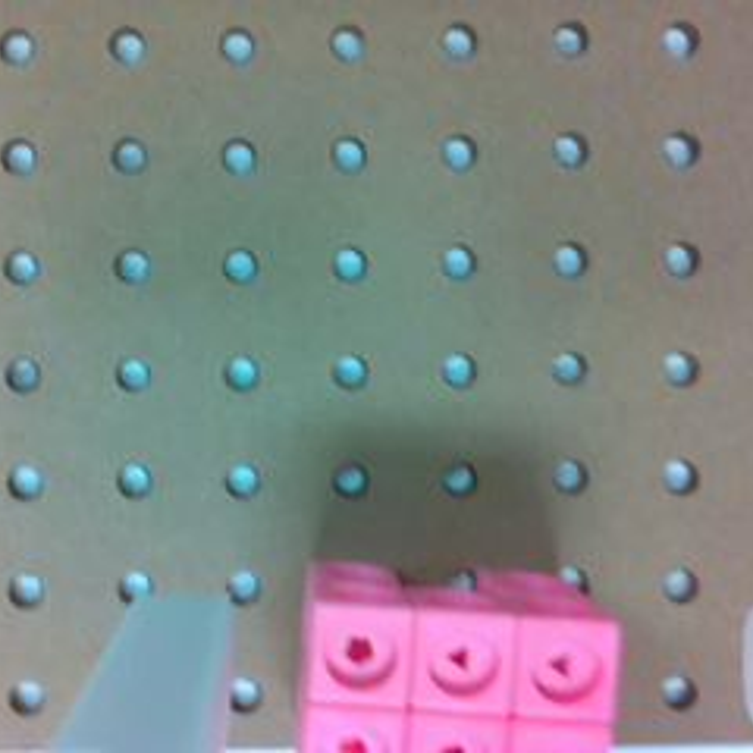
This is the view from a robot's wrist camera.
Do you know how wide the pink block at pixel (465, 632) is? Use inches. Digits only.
0.7
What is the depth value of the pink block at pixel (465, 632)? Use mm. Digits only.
185
